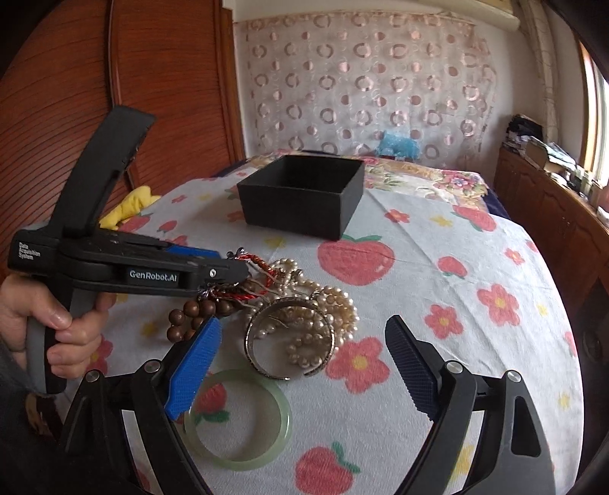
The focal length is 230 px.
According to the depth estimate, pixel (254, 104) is 193.3 centimetres from the camera.
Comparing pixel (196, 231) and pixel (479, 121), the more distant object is pixel (479, 121).
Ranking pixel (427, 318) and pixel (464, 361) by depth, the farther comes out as pixel (427, 318).
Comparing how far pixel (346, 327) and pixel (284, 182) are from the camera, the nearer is pixel (346, 327).
